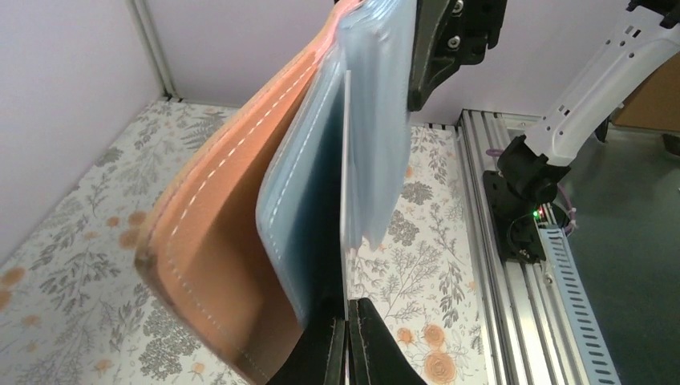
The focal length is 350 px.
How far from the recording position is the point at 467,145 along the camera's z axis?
742 mm

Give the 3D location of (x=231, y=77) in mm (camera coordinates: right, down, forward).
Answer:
(-264, -273, 829)

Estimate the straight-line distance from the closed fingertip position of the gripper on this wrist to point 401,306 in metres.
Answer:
0.427

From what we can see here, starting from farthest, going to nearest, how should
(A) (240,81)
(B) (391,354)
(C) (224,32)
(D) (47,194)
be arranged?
(A) (240,81)
(C) (224,32)
(D) (47,194)
(B) (391,354)

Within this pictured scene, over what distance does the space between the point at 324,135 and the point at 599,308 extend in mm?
587

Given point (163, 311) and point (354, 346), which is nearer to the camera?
point (354, 346)

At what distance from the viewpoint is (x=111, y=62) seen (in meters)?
0.679

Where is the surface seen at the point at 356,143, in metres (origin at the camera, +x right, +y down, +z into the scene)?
(0.005, -0.016, 0.117)

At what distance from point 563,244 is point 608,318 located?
125mm

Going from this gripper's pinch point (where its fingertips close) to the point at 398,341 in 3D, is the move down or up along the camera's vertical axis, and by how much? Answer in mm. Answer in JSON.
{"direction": "down", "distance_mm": 165}

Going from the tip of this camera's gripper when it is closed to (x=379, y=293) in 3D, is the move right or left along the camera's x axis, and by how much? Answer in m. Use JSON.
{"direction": "right", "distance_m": 0.054}

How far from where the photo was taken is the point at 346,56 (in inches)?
3.73

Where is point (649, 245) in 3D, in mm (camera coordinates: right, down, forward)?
(515, 91, 574)

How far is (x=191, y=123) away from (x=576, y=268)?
2.560 feet

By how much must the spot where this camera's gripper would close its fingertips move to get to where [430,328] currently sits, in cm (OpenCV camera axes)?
(12.0, 15.3, 37.9)

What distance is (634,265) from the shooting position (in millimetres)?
546

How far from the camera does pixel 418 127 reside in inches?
30.82

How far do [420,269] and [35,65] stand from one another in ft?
2.208

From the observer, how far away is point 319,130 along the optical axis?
82 mm

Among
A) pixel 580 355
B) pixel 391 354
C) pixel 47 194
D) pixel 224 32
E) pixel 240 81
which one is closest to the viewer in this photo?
pixel 391 354

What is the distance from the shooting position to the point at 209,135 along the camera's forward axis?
73.2cm

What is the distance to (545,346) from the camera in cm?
46.0

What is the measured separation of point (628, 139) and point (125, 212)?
1038mm

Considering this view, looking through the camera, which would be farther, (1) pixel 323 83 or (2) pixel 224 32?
(2) pixel 224 32

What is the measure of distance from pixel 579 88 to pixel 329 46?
0.468m

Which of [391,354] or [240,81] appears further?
[240,81]

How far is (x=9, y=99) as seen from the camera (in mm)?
500
